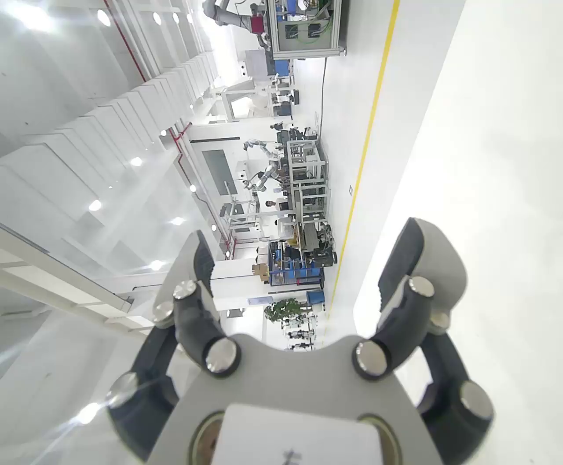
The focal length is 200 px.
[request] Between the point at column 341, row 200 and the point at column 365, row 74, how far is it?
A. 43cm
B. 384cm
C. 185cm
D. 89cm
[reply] C
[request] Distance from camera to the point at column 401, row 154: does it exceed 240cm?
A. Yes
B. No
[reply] B
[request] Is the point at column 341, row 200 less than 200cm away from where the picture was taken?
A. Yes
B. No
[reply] B
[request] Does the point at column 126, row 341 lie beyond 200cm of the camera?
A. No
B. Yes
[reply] B
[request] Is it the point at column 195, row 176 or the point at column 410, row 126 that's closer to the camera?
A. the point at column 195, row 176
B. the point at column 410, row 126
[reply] B
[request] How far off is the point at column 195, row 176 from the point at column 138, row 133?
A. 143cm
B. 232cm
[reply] B
